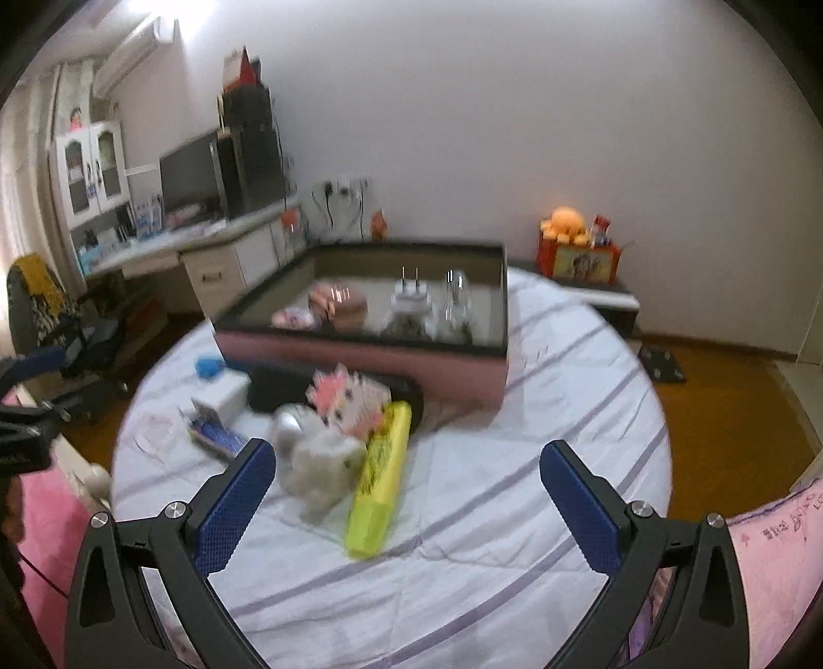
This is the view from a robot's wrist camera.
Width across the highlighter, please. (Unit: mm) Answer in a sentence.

It measures about 23 millimeters.

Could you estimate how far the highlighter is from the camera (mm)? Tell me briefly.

Close to 167 millimeters.

